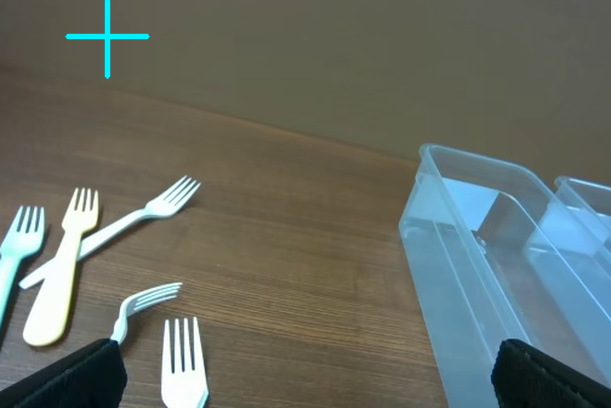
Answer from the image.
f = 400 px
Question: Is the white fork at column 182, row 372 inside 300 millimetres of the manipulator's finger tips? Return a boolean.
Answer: True

